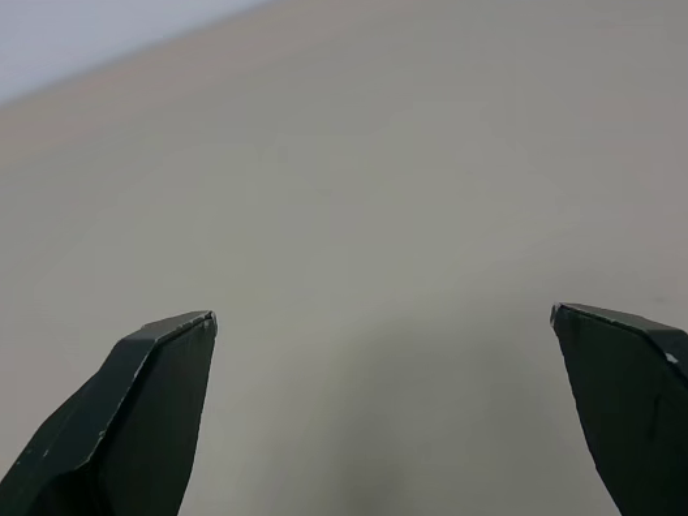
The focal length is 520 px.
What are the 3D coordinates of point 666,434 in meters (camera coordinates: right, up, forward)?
(0.044, -0.024, 0.072)

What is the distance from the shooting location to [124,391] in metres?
0.066

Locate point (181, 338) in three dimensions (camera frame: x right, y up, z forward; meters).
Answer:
(-0.026, -0.013, 0.082)

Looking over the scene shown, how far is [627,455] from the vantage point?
80 mm

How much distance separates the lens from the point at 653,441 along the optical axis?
0.074m

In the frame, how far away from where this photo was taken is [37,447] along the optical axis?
0.194ft

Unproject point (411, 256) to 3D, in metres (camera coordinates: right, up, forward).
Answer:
(0.029, 0.001, 0.223)

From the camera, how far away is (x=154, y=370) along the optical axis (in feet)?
0.233

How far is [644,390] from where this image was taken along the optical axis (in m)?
0.076

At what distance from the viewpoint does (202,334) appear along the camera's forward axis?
9.4cm

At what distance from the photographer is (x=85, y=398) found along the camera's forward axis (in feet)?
0.212

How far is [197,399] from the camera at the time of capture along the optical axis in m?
0.090
